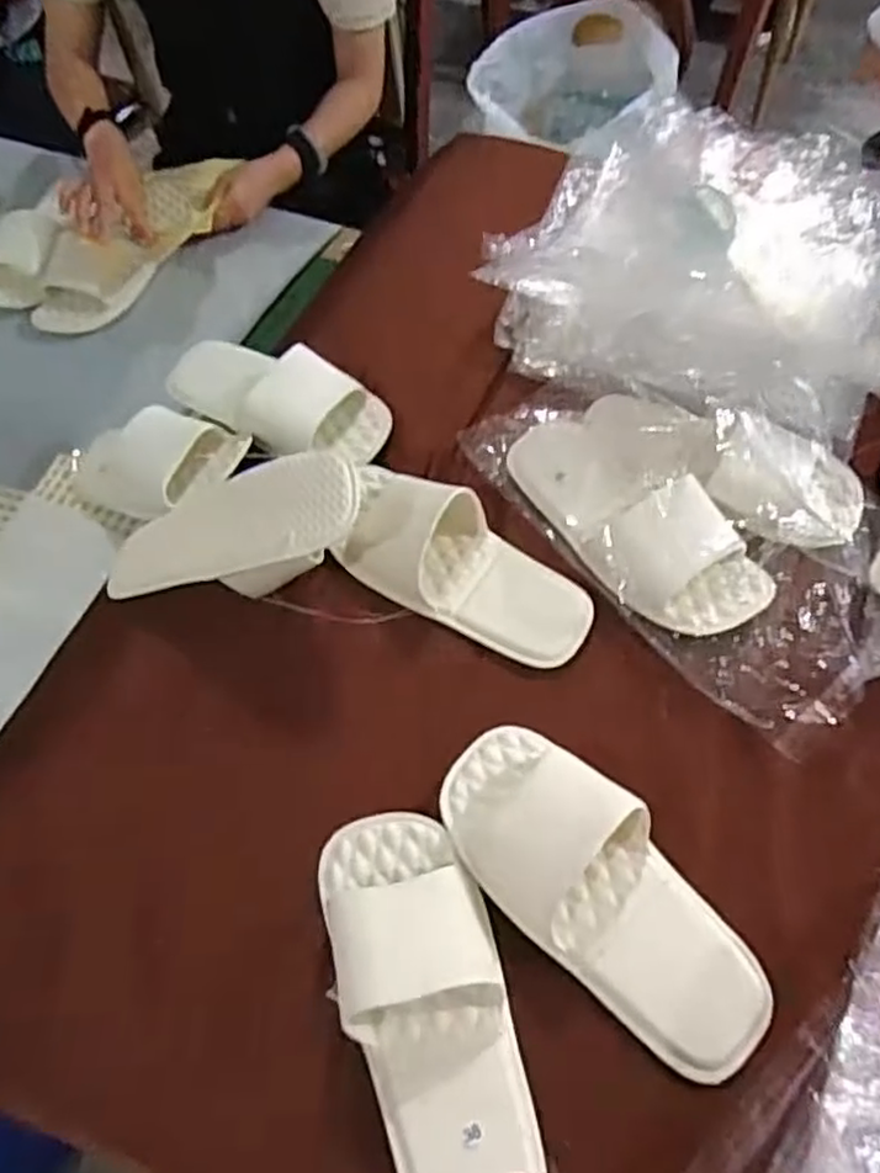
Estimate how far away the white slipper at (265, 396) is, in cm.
73.4
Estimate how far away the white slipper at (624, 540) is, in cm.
63.7
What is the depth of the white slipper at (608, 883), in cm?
50.2
